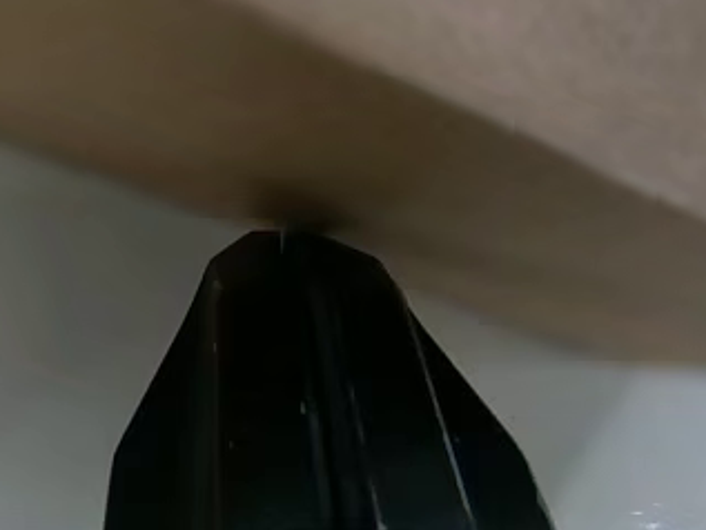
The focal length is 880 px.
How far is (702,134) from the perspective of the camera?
6.0 cm

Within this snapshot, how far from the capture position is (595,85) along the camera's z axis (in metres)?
0.056

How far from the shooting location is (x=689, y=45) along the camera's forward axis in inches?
2.37

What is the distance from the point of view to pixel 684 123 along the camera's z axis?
59 mm

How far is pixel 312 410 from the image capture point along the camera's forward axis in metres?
0.064

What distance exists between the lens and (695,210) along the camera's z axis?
6.0 centimetres

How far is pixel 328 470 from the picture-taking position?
6.1 centimetres

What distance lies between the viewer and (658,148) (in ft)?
0.192
